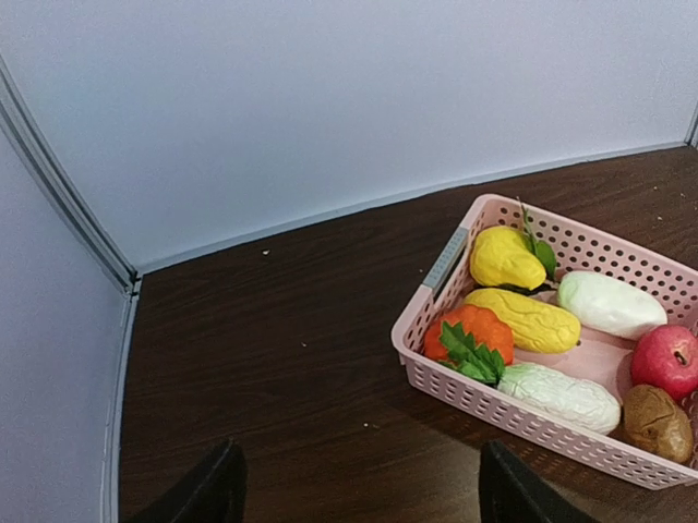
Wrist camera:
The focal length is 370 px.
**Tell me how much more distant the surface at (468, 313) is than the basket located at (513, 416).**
Depth difference is 4 centimetres.

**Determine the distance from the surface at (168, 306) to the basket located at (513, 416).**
Looks like 42 centimetres.

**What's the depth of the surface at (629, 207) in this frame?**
Somewhere near 44 centimetres.

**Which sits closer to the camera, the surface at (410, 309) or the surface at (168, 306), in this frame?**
It looks like the surface at (410, 309) is nearer.

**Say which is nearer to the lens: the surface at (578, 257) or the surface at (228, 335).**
That would be the surface at (578, 257).

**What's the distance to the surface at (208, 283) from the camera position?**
I'd estimate 46 centimetres.

